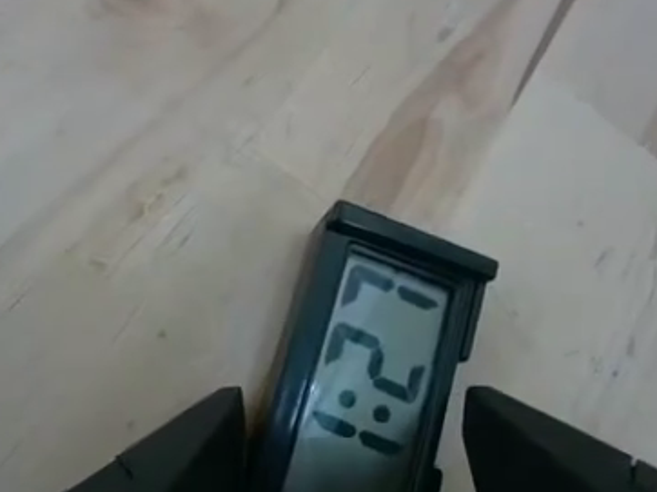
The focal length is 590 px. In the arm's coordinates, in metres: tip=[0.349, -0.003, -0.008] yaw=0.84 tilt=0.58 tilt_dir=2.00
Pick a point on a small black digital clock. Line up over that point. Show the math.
Small black digital clock: pixel (365, 400)
Going straight down, the gripper lands at: (359, 407)
Offset right in the image ≈ 0.000 m
Offset up in the image ≈ 0.001 m
Image right, in the arm's axes = (cos(yaw), sin(yaw)) = (cos(0.84), sin(0.84)) = (0.667, 0.745)
Image up, in the arm's axes = (-sin(yaw), cos(yaw)) = (-0.745, 0.667)
Move = offset right × image right + offset up × image up = 0.000 × (0.667, 0.745) + 0.001 × (-0.745, 0.667) = (-0.001, 0.001) m
New position = tip + move = (0.349, -0.003) + (-0.001, 0.001) = (0.348, -0.002) m
Distance to move = √((-0.001)² + 0.001²) = 0.001 m
Lined up to begin with (within 0.02 m)? 0.001 < 0.02, so yes
